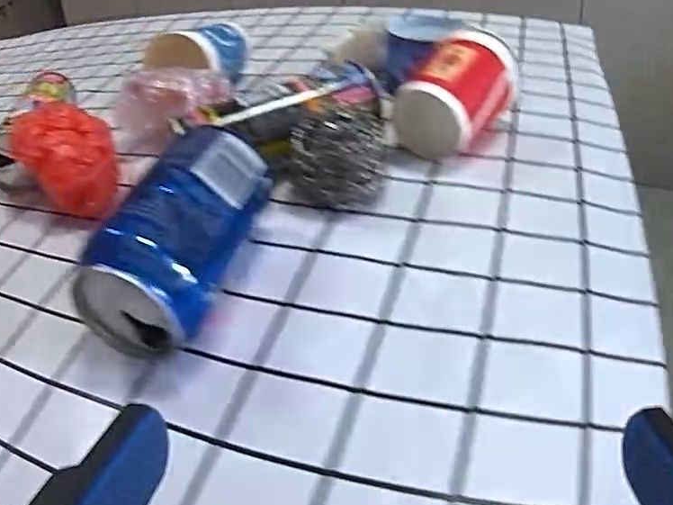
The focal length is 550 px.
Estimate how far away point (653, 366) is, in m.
0.219
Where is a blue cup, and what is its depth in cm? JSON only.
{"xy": [201, 51], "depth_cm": 39.8}
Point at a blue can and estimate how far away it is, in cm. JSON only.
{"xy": [175, 234], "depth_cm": 21.2}
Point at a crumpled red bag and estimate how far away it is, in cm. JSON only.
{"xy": [72, 157], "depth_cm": 29.6}
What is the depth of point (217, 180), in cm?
23.9
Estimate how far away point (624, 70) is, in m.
1.609
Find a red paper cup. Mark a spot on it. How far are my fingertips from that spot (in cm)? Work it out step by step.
Where the fingertips would meet: pixel (386, 398), depth ≈ 13.1 cm
Red paper cup: pixel (459, 91), depth ≈ 32.3 cm
Forward = object depth - fingertip depth = 32.3 - 13.1 = 19.2 cm
Right of the fingertips ≈ 4.4 cm
Down from the fingertips ≈ -13.4 cm
Straight-line distance = sqrt(forward^2 + right^2 + down^2) = sqrt(19.2^2 + 4.4^2 + (-13.4)^2) = 23.8 cm
